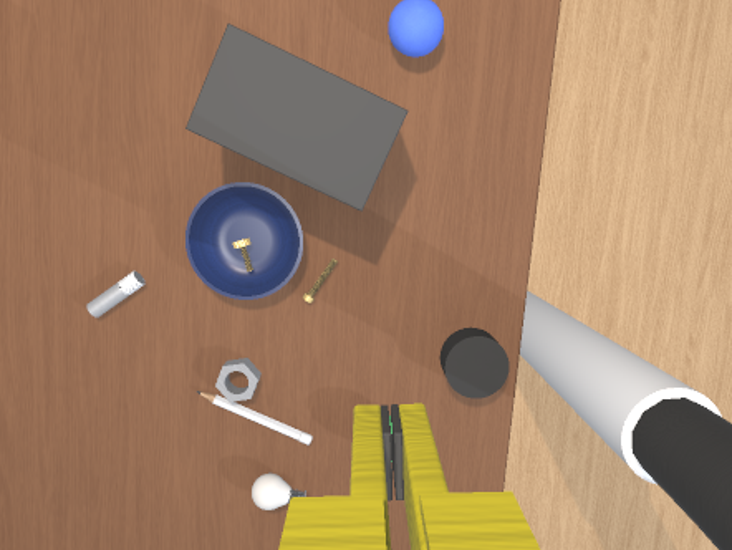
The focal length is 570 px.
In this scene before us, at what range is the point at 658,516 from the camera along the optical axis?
3.856 ft

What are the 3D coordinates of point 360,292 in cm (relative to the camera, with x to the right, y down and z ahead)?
(-0.5, 1.5, 49.4)

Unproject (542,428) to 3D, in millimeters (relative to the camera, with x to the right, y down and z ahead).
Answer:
(353, 307, 1147)

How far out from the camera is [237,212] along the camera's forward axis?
1.575ft

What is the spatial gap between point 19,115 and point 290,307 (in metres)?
0.271

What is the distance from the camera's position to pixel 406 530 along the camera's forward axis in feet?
1.726

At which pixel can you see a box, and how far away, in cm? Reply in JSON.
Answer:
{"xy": [295, 118], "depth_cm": 37.7}

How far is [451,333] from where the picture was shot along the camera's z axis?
19.68 inches

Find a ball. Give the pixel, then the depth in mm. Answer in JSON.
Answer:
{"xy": [416, 27], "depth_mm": 424}

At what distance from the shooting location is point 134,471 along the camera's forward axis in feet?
1.694

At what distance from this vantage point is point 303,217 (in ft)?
1.591

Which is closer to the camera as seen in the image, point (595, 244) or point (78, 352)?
point (78, 352)

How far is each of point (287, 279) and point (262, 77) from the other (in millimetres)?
162

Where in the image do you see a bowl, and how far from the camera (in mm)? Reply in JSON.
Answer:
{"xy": [240, 222], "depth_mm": 481}

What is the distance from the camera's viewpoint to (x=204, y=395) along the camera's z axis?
19.68 inches

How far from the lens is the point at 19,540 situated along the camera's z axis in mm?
525

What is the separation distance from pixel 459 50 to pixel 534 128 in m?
0.088

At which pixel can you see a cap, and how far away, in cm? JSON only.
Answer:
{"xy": [474, 363], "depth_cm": 47.1}

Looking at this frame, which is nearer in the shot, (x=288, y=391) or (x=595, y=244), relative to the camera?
(x=288, y=391)

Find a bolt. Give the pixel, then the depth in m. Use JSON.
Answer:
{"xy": [320, 282], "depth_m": 0.486}

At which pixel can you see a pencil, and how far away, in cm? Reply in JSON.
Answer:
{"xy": [257, 418], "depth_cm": 50.1}

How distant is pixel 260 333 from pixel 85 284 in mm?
155
